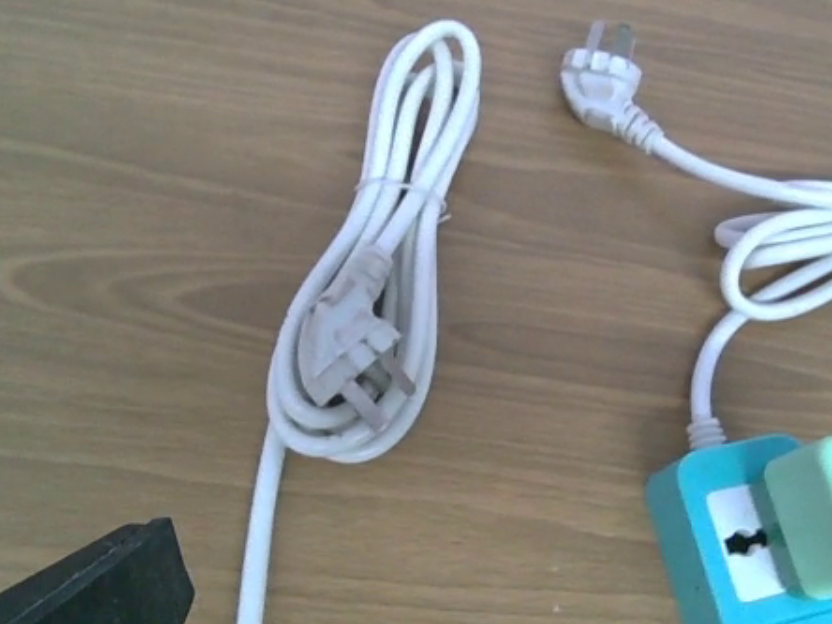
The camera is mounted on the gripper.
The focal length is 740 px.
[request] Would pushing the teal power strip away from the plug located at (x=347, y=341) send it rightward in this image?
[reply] Yes.
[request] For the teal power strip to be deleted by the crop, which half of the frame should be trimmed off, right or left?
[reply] Right.
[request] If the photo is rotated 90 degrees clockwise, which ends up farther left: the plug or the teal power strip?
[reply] The teal power strip.
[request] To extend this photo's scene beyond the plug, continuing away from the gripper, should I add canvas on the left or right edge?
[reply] Left.
